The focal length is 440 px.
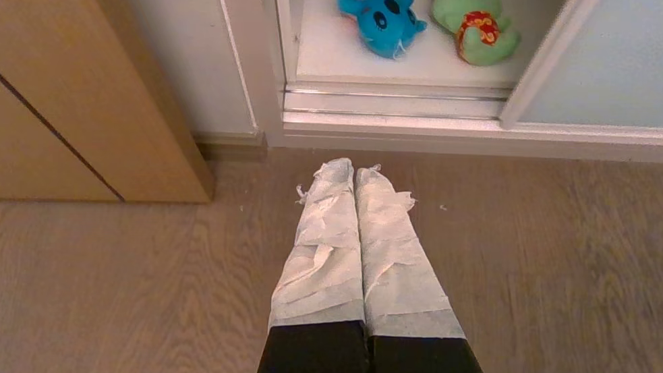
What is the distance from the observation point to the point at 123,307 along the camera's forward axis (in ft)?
2.325

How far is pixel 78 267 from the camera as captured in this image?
0.737m

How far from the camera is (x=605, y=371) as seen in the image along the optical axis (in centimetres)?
68.9

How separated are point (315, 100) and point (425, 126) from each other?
8.12 inches

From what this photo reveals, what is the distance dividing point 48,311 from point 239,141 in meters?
0.432

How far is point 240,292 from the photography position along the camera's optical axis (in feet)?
2.381

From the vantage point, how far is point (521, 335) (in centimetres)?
70.9

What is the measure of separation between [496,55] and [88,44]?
67.6 cm

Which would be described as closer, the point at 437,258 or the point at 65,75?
the point at 65,75

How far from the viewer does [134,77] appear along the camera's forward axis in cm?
46.6

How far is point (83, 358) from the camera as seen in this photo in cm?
67.4

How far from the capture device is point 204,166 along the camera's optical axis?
725 millimetres

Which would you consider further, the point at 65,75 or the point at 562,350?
the point at 562,350

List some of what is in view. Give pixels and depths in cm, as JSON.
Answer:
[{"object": "green plush toy", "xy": [473, 20], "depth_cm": 79.7}, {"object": "brown wooden panel", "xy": [15, 78], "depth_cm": 46.6}, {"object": "wood floor", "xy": [79, 297], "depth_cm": 71.5}, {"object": "teal-blue plush toy", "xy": [380, 14], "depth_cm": 77.9}]

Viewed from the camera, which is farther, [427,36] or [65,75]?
[427,36]

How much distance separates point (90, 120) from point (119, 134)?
0.040 metres

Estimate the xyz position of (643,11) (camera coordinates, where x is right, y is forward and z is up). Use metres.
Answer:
(0.391, 0.573, 0.220)

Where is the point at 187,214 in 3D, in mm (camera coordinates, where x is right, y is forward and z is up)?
(-263, 784, -50)
